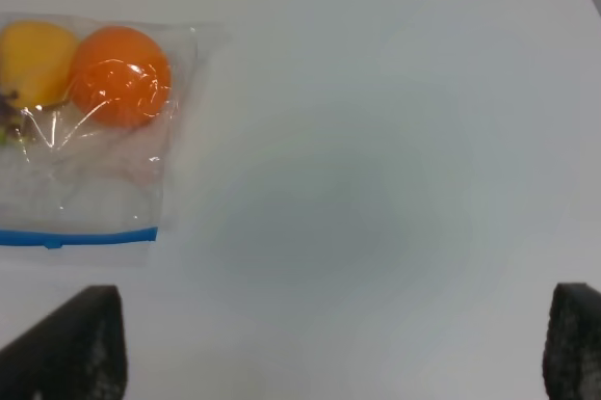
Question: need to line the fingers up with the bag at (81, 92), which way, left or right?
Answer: Left

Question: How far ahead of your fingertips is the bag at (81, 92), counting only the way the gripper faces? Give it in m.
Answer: 0.364 m

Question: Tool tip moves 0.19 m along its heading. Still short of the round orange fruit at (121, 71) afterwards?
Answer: Yes

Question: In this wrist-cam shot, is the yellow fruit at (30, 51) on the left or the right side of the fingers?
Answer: Left

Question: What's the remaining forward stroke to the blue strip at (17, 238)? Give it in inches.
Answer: 11.2 in

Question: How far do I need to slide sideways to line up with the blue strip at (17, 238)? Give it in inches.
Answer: 8.1 in to the left

